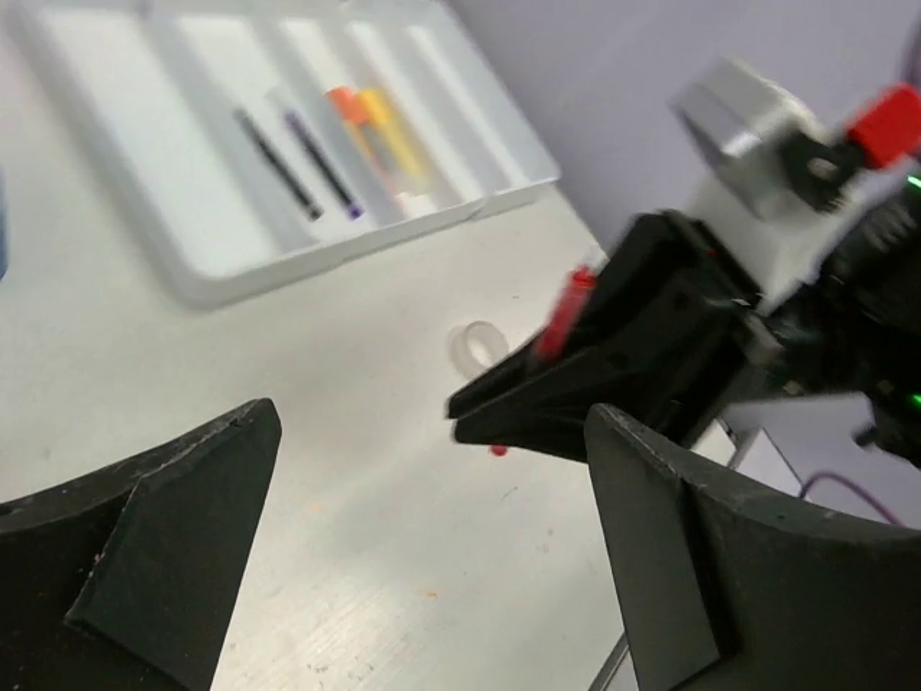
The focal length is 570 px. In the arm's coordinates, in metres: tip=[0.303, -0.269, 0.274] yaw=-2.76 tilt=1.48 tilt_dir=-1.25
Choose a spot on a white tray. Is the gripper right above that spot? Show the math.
White tray: pixel (151, 75)
Spot straight below the gripper: (205, 579)
Offset right in the image ≈ -0.133 m
Offset up in the image ≈ 0.362 m
Image right, in the arm's axes = (cos(yaw), sin(yaw)) = (cos(-2.76), sin(-2.76)) = (-0.928, -0.372)
Image up, in the arm's axes = (-sin(yaw), cos(yaw)) = (0.372, -0.928)
Move = offset right × image right + offset up × image up = -0.133 × (-0.928, -0.372) + 0.362 × (0.372, -0.928) = (0.258, -0.286) m
New position = tip + move = (0.303, -0.269) + (0.258, -0.286) = (0.561, -0.555) m
Length of the move = √(0.258² + (-0.286)²) = 0.385 m
Lined up (within 0.02 m)? 0.385 ≥ 0.02, so no
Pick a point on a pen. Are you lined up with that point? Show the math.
Pen: pixel (261, 143)
Spot straight below the gripper: (205, 579)
Offset right in the image ≈ -0.040 m, ignoring height (the point only appears right of the landing spot because of the viewpoint)
Offset up in the image ≈ 0.339 m
Image right, in the arm's axes = (cos(yaw), sin(yaw)) = (cos(-2.76), sin(-2.76)) = (-0.928, -0.372)
Image up, in the arm's axes = (-sin(yaw), cos(yaw)) = (0.372, -0.928)
Move = offset right × image right + offset up × image up = -0.040 × (-0.928, -0.372) + 0.339 × (0.372, -0.928) = (0.163, -0.300) m
New position = tip + move = (0.303, -0.269) + (0.163, -0.300) = (0.466, -0.569) m
Length of the move = √(0.163² + (-0.300)²) = 0.341 m
Lined up (within 0.02 m)? 0.341 ≥ 0.02, so no
